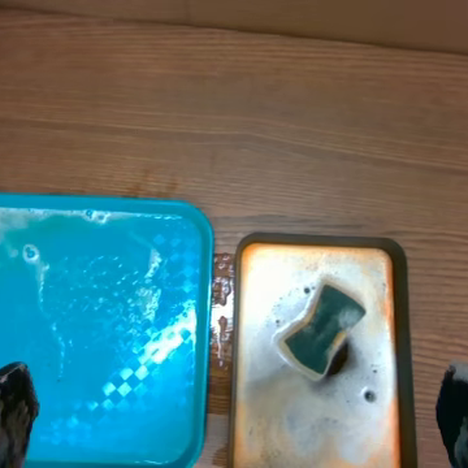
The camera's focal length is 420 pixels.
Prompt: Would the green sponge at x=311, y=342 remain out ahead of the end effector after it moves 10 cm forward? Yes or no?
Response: Yes

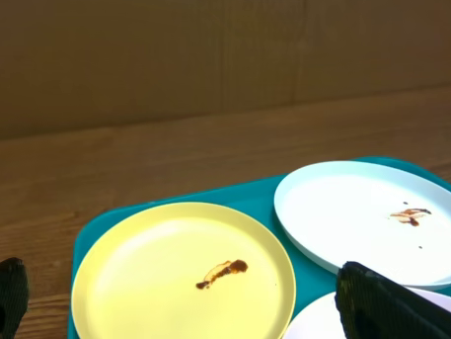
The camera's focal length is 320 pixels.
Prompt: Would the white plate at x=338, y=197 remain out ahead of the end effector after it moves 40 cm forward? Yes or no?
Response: No

